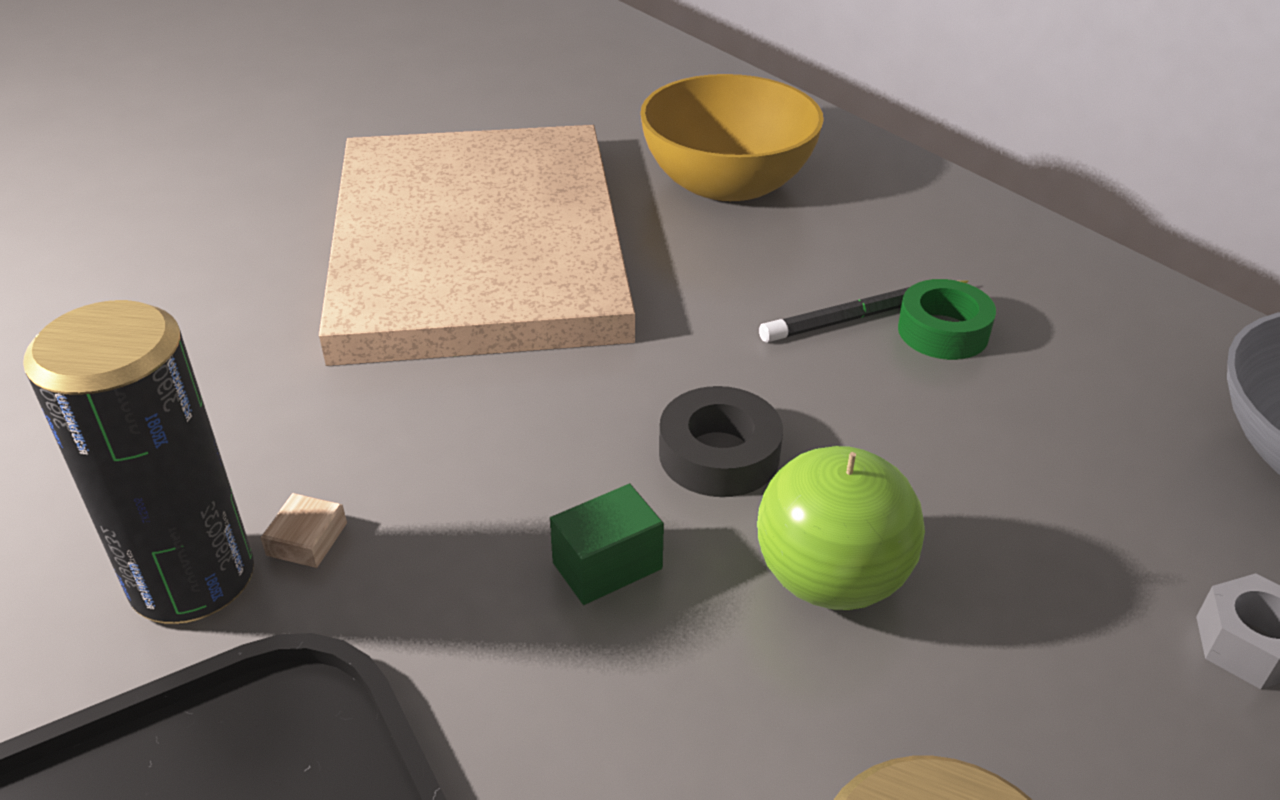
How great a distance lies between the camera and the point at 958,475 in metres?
0.544

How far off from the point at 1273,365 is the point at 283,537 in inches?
19.43

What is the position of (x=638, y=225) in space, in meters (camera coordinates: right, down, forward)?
(-0.001, -0.111, 0.715)

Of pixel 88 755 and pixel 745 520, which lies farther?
pixel 745 520

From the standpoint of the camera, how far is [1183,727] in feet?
1.435

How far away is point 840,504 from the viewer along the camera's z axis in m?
0.443

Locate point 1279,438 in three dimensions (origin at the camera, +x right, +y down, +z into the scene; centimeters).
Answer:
(28.5, 1.7, 50.0)

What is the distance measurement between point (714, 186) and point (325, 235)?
0.807 ft

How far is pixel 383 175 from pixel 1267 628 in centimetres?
54.9

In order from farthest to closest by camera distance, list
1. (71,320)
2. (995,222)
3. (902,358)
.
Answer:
1. (995,222)
2. (902,358)
3. (71,320)

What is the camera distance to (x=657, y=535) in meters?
0.480

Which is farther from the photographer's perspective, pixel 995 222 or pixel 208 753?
pixel 995 222

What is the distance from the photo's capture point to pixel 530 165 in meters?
0.730

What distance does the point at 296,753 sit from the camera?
1.386ft

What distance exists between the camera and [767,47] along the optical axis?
121.4cm

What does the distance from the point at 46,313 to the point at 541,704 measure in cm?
39.6

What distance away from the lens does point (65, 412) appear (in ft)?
1.288
